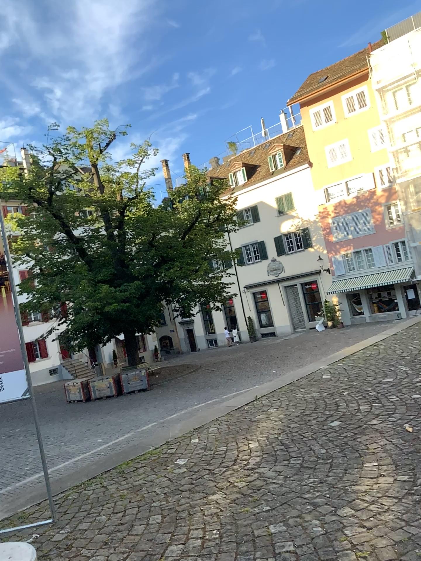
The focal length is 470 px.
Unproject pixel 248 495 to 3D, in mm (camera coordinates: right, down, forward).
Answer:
(243, 1400, 2975)

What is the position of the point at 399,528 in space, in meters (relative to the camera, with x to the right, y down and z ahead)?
(0.95, 1.27, 2.35)

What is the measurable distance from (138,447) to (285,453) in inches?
56.2

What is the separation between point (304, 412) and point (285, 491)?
1600 millimetres

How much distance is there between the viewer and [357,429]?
12.4ft

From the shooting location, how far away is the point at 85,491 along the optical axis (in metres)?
3.50

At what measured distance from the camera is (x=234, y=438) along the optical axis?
4.13m

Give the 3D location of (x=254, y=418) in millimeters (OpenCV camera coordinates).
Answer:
(438, 1405, 4574)

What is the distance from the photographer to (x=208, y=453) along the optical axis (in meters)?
3.88

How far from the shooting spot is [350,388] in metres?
4.93

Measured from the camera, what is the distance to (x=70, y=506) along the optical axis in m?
3.31

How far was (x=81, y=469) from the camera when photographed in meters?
3.68

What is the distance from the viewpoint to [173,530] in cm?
269

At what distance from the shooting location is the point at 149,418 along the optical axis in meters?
4.96
